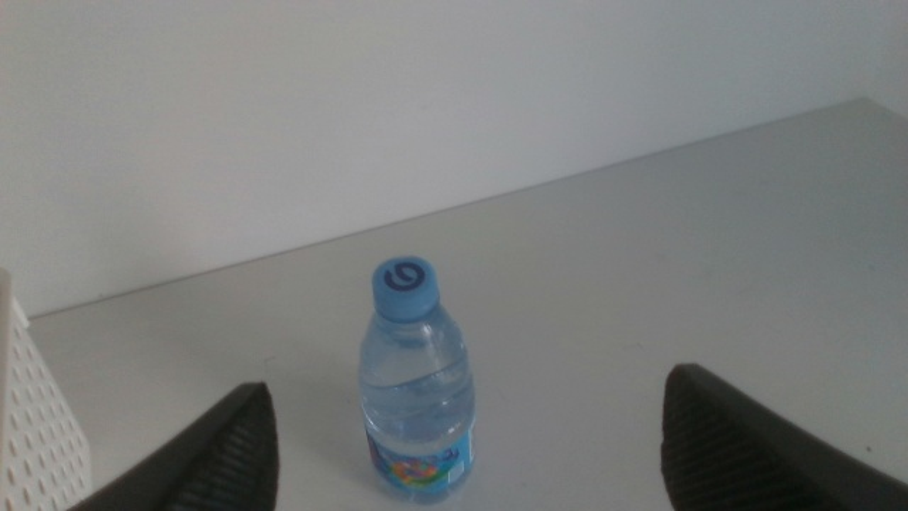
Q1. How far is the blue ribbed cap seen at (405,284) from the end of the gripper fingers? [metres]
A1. approx. 0.182 metres

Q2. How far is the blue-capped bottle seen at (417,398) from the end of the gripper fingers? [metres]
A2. approx. 0.213 metres

